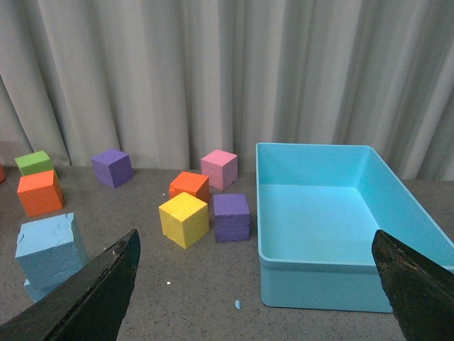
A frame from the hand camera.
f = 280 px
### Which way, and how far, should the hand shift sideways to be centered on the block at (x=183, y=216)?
Left 79mm

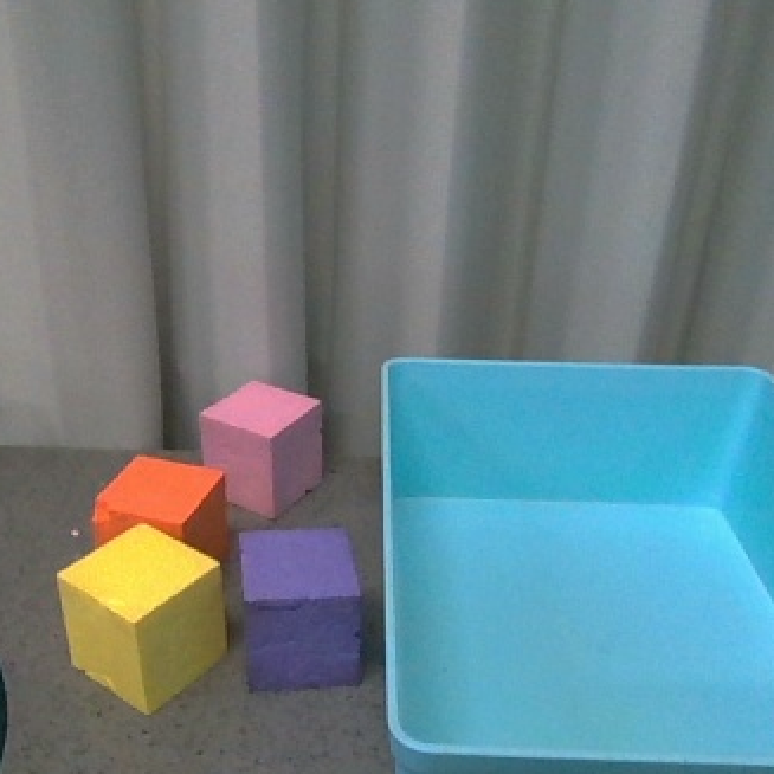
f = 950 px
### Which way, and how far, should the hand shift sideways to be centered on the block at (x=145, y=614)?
Left 81mm

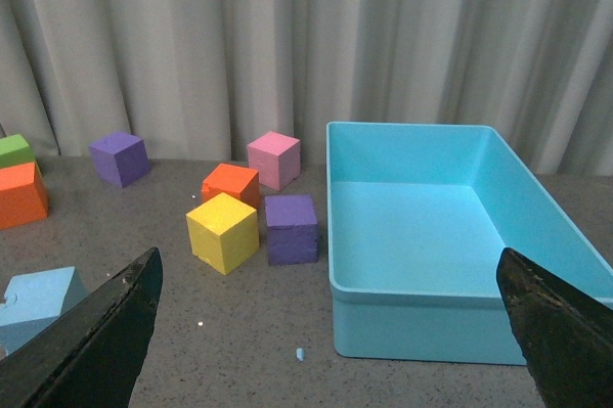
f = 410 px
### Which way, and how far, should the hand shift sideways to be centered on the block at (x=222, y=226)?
Left 82mm

